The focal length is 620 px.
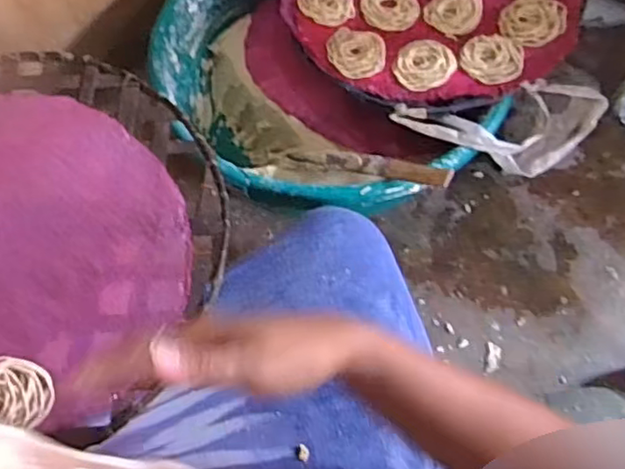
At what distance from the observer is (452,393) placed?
0.380 m

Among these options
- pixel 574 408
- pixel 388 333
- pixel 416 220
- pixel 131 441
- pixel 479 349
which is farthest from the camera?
pixel 416 220

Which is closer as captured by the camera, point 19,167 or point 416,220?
point 19,167

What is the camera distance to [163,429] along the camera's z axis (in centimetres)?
52.0

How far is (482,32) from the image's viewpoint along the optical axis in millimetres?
747

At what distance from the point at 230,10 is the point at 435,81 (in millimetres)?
338

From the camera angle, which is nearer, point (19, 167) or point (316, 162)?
point (19, 167)

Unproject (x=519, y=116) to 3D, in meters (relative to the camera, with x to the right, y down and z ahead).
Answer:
(0.253, -0.147, 0.798)

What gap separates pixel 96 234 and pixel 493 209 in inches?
21.25

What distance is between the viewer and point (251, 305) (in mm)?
564

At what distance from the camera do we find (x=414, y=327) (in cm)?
57.9

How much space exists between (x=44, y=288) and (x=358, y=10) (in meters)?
0.503

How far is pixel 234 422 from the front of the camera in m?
0.523

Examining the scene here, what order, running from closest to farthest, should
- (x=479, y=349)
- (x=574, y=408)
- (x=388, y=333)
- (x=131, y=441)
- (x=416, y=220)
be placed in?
1. (x=131, y=441)
2. (x=388, y=333)
3. (x=574, y=408)
4. (x=479, y=349)
5. (x=416, y=220)

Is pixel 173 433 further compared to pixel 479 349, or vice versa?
pixel 479 349

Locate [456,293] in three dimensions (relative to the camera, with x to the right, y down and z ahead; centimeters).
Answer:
(17.5, 7.3, 79.7)

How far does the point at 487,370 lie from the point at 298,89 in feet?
1.356

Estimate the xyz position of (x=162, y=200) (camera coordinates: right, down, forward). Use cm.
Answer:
(-13.5, -3.1, 54.6)

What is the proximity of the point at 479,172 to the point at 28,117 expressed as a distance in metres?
0.589

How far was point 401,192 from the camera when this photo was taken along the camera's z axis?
2.192 ft

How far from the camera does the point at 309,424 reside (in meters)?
0.518

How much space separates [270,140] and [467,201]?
0.279 metres

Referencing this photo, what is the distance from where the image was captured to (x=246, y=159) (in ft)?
2.857
